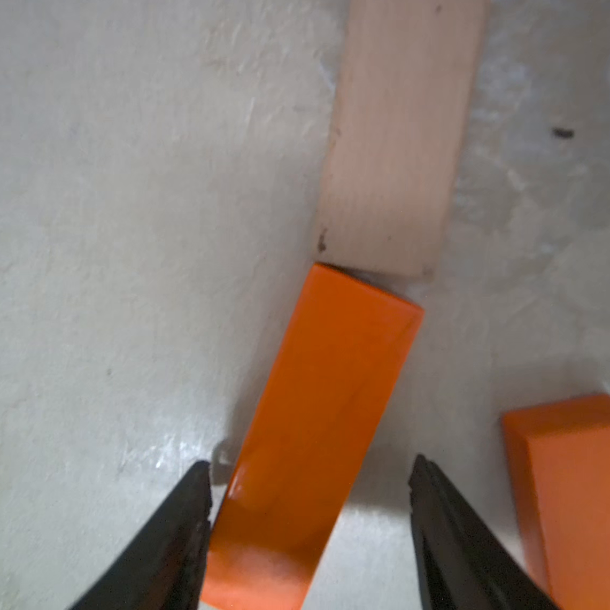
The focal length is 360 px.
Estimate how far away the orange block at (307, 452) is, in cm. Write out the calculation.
Actual size ≈ 2.8 cm
Opposite edges: (250, 428), (357, 473)
Size in the image = √((357 − 250)² + (473 − 428)²) = 116 px
Depth = focal length × actual size ÷ size in the image = 360 × 2.8 ÷ 116 = 8.7 cm
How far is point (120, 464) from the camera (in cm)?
10.8
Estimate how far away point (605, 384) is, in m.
0.097
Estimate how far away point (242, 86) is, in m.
0.095
